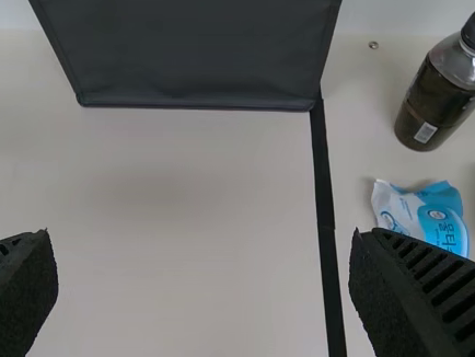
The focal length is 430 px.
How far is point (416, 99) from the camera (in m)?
0.459
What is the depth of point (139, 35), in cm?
44.1
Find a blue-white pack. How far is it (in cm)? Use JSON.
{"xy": [428, 214], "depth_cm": 41.4}
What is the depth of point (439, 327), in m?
0.075
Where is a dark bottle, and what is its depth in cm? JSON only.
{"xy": [465, 66], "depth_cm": 40.0}
